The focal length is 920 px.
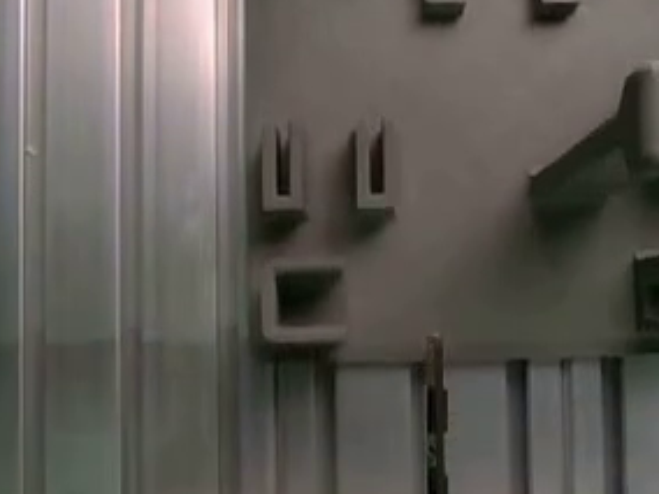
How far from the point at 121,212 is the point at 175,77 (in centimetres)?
6.0

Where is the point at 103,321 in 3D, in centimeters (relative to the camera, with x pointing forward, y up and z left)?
(38.1, -3.1, 9.2)

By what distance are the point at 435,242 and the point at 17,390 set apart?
18.1cm

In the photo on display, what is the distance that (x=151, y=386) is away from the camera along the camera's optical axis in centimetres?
37.8

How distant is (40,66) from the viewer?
39.1cm

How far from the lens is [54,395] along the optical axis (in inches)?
14.91

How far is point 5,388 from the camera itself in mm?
380

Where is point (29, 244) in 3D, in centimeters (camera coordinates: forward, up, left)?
(38.5, 0.1, 12.3)

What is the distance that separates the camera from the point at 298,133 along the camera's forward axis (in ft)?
1.182

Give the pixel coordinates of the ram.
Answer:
(432, 460)

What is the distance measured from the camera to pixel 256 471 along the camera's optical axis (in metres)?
0.375

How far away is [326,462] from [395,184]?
0.118 metres

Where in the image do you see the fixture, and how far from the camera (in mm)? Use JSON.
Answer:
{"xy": [479, 112], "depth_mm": 379}

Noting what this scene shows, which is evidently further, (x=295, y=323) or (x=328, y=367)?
(x=328, y=367)

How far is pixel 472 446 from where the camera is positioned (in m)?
0.374

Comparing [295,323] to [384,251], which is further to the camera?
[384,251]

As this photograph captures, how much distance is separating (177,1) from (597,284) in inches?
8.27

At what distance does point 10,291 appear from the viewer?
1.257 ft
